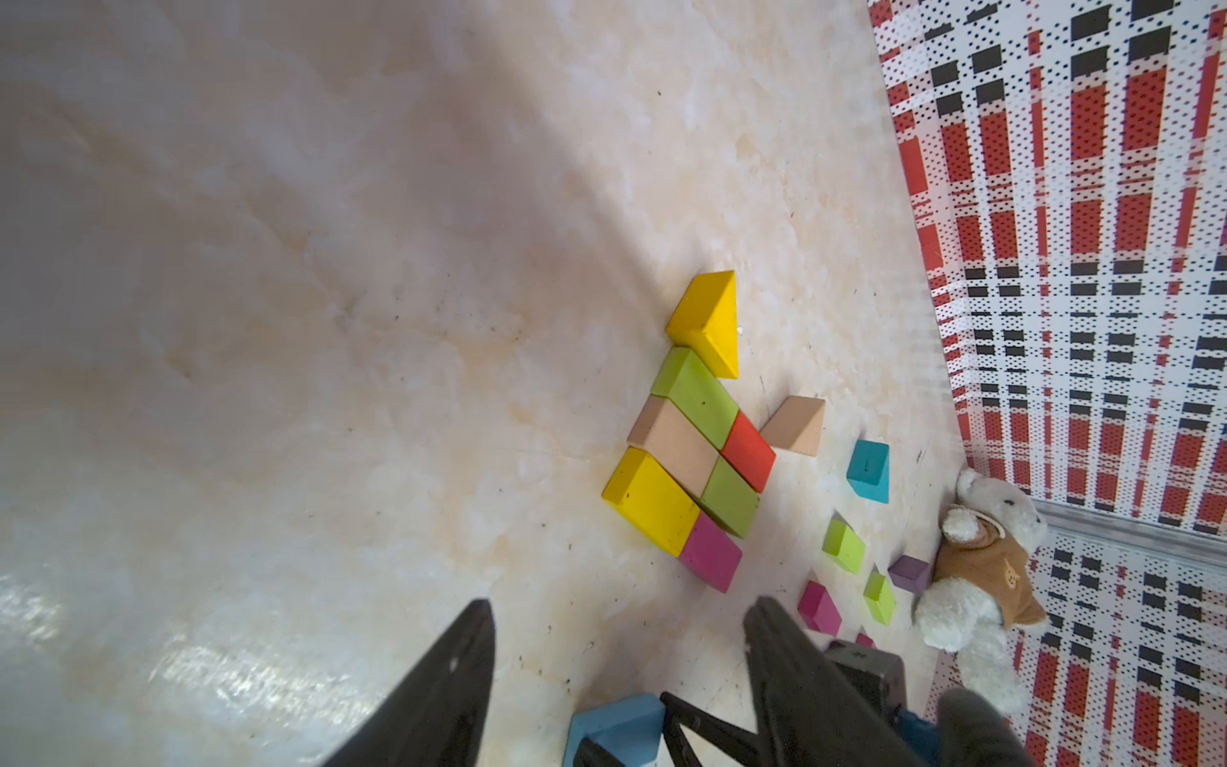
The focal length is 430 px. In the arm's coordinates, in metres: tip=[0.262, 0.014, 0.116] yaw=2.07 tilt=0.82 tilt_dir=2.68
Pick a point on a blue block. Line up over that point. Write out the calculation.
Blue block: pixel (624, 725)
Where the gripper would land: (448, 504)
Gap right in the image ≈ 0.086 m
Gap up in the image ≈ -0.128 m
Image right, in the arm's axes = (cos(yaw), sin(yaw)) = (cos(2.07), sin(2.07)) = (-0.479, 0.878)
Image up, in the arm's axes = (-sin(yaw), cos(yaw)) = (-0.878, -0.479)
Move = gap right × image right + gap up × image up = 0.086 × (-0.479, 0.878) + (-0.128) × (-0.878, -0.479) = (0.071, 0.137) m
Goal = tip + move = (0.262, 0.014) + (0.071, 0.137) = (0.333, 0.151) m
Distance to move = √(0.071² + 0.137²) = 0.154 m
Lined up to begin with (within 0.02 m)? 0.154 ≥ 0.02, so no
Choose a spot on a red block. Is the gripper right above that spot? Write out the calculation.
Red block: pixel (748, 451)
Where the gripper would land: (448, 504)
Gap right in the image ≈ 0.189 m
Gap up in the image ≈ -0.003 m
Image right, in the arm's axes = (cos(yaw), sin(yaw)) = (cos(2.07), sin(2.07)) = (-0.479, 0.878)
Image up, in the arm's axes = (-sin(yaw), cos(yaw)) = (-0.878, -0.479)
Move = gap right × image right + gap up × image up = 0.189 × (-0.479, 0.878) + (-0.003) × (-0.878, -0.479) = (-0.088, 0.167) m
Goal = tip + move = (0.262, 0.014) + (-0.088, 0.167) = (0.174, 0.181) m
Distance to move = √((-0.088)² + 0.167²) = 0.189 m
Lined up (within 0.02 m)? 0.189 ≥ 0.02, so no
